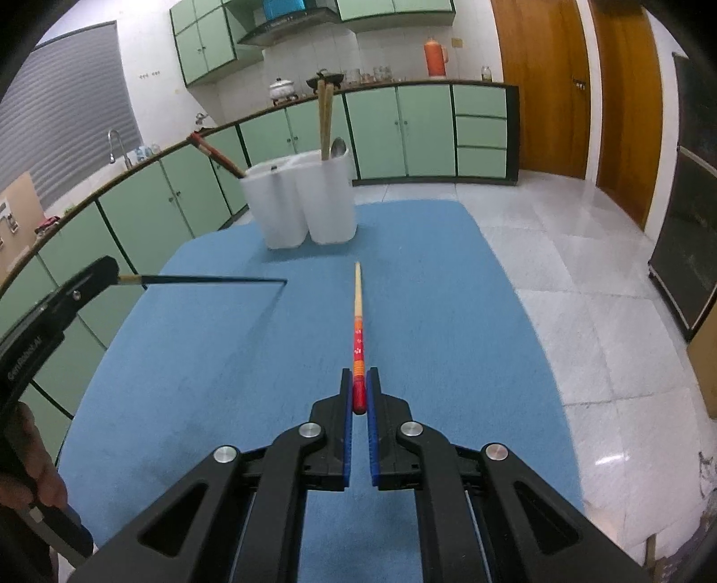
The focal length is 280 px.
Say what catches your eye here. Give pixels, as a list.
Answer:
- red-handled bamboo chopstick (358,314)
- thin black chopstick (207,279)

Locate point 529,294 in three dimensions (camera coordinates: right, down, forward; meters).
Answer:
(0.663, -0.044, 0.921)

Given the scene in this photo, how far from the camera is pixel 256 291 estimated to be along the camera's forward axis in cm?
33.1

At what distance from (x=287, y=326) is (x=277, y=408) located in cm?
9.4

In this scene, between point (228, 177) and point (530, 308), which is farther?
point (228, 177)

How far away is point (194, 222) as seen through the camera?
1.55 m

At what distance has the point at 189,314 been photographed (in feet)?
1.07

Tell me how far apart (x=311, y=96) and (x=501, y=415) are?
7.103 ft

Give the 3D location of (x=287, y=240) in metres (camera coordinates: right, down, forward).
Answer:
(-0.106, -0.096, 0.387)

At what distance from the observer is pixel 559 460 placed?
13.1 centimetres

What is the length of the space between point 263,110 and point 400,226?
209.4cm

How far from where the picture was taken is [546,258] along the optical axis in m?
1.05

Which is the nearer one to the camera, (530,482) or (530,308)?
(530,482)

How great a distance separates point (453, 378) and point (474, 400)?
2.6cm

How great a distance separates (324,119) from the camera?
0.24 metres

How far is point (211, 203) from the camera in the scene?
1683 mm

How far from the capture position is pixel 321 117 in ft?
0.78
